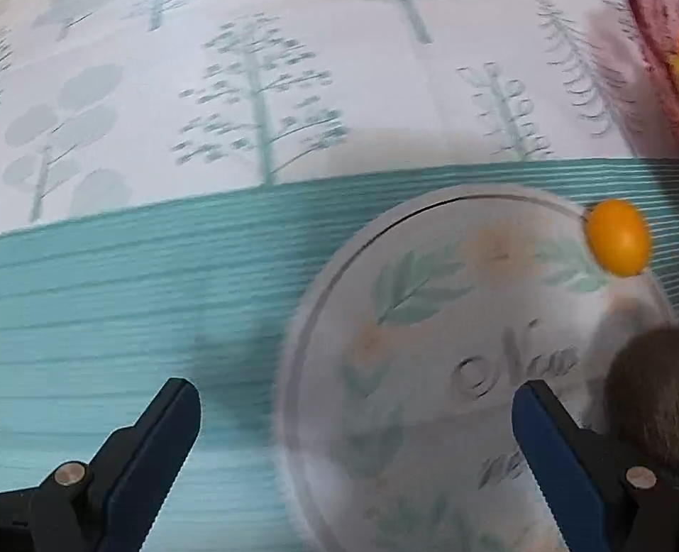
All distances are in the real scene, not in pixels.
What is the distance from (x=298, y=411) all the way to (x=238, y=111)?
0.482 ft

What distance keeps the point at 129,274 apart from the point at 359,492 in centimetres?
13.3

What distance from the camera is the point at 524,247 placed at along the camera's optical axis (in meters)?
0.19

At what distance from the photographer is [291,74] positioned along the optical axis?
0.22 m

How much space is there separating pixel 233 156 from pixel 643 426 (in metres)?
0.21

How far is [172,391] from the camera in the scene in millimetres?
103

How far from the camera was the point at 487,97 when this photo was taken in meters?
0.21

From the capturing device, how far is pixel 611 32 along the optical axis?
0.811 ft

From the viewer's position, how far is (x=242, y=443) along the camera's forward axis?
15.8cm

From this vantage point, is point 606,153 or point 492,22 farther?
point 492,22

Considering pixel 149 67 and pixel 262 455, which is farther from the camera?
pixel 149 67

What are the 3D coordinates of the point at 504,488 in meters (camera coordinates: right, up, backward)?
(0.067, -0.087, -0.154)

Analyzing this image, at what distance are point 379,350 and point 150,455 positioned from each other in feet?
0.34

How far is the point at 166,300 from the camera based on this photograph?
17.5 centimetres

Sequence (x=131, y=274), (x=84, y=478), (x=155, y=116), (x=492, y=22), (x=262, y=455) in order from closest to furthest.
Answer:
(x=84, y=478) < (x=262, y=455) < (x=131, y=274) < (x=155, y=116) < (x=492, y=22)

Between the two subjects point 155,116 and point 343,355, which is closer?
point 343,355

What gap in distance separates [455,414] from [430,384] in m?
0.02

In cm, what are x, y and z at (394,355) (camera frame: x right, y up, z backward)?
(2.2, -3.2, -17.1)

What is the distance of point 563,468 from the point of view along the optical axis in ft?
0.26

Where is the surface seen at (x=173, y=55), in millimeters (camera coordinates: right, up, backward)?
(-99, 129, -221)

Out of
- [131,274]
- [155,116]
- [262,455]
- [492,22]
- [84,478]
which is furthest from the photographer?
[492,22]

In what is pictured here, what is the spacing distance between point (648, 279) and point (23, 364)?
0.31 meters

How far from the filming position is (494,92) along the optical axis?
8.54 inches
